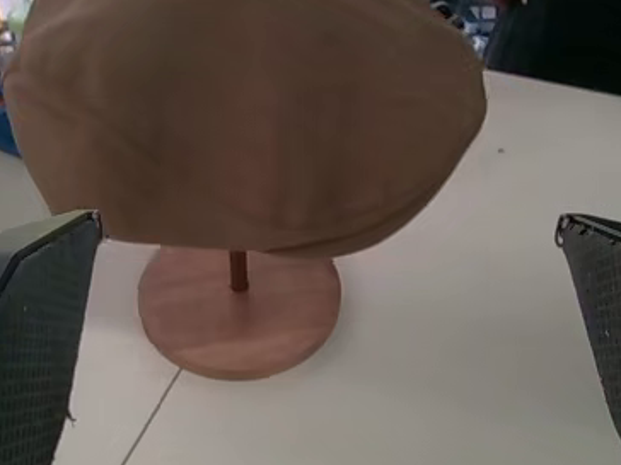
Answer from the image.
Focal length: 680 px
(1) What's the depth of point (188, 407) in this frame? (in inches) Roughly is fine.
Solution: 16in
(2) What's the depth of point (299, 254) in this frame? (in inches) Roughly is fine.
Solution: 12in
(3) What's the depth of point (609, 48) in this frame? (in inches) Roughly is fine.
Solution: 33in
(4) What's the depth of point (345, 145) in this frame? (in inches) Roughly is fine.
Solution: 11in
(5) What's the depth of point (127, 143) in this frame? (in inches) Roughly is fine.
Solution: 11in
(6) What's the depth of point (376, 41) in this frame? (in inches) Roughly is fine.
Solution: 11in
